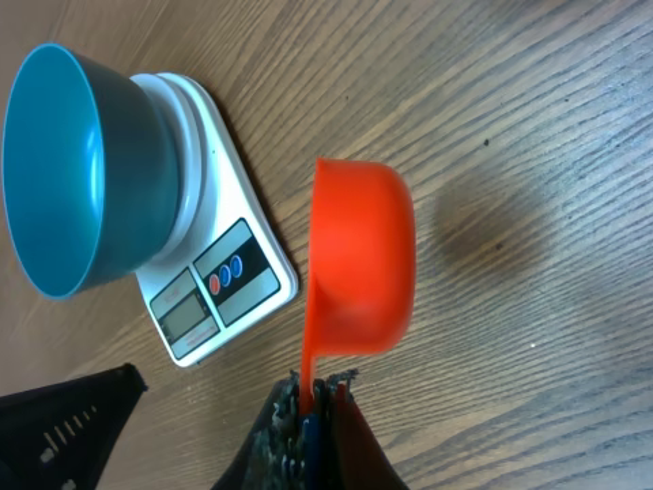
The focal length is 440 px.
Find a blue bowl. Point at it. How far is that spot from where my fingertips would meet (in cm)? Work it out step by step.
Where the fingertips would meet: pixel (322, 405), depth ~ 9.5 cm
Blue bowl: pixel (104, 134), depth ~ 24.2 cm
Forward = object depth - fingertip depth = 24.2 - 9.5 = 14.7 cm
Right of the fingertips ~ -12.0 cm
Down from the fingertips ~ -9.5 cm
Distance = sqrt(forward**2 + right**2 + down**2) = sqrt(14.7**2 + (-12.0)**2 + (-9.5)**2) = 21.2 cm
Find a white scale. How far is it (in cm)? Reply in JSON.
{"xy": [219, 279], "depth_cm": 31.7}
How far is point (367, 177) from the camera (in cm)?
12.7
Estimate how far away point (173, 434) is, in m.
0.398
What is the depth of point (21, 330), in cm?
62.8
